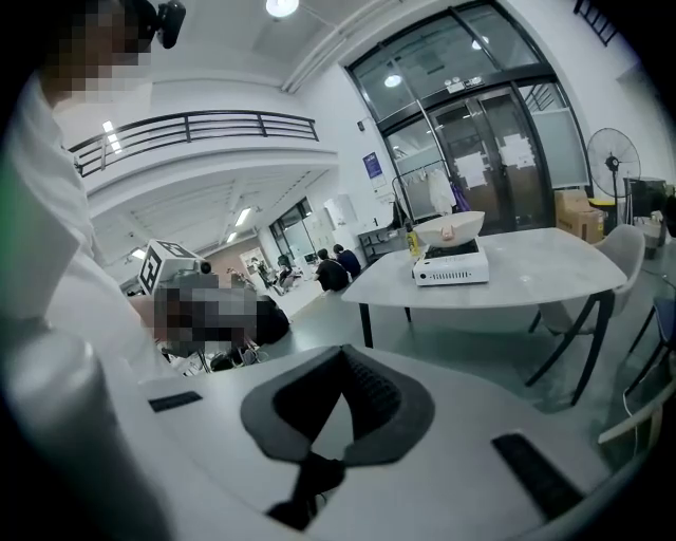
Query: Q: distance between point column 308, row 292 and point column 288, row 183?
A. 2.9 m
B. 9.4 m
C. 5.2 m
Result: A.
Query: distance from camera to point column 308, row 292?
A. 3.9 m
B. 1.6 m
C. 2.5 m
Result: A.
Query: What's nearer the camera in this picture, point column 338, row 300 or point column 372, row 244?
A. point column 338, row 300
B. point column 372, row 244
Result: A.
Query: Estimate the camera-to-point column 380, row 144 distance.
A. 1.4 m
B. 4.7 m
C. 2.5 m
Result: C.
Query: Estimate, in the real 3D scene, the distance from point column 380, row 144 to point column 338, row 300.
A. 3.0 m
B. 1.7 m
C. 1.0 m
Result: A.
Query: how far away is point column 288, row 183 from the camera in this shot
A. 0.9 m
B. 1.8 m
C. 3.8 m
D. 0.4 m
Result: C.
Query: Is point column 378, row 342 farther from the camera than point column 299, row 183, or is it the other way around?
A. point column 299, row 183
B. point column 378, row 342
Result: A.
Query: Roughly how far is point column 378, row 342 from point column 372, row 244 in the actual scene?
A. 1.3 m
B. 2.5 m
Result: B.
